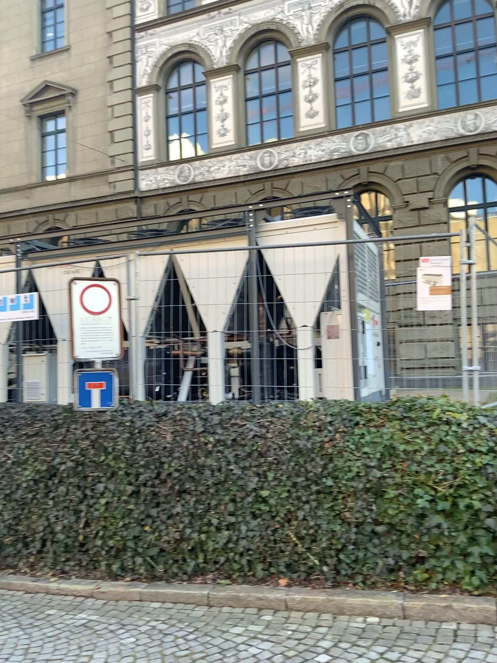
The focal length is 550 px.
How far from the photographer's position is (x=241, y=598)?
413 centimetres

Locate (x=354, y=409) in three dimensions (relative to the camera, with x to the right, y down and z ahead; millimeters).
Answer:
(867, 687, 4449)

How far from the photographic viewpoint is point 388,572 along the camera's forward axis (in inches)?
157

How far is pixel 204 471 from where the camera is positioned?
464 centimetres

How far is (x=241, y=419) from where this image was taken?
4711 mm

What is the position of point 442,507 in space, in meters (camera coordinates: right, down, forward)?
(1.37, 1.28, 3.85)

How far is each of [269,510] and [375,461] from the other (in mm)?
933

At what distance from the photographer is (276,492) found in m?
4.35

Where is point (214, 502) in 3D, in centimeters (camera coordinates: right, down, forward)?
(-27, 147, 454)

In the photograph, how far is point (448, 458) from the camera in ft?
12.9

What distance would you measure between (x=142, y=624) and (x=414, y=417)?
8.10ft

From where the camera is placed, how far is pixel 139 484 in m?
4.84

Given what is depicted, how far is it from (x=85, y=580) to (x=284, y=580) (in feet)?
5.78

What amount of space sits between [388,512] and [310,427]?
0.86 m

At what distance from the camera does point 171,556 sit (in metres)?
4.66

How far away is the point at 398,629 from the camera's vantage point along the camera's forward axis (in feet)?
11.5
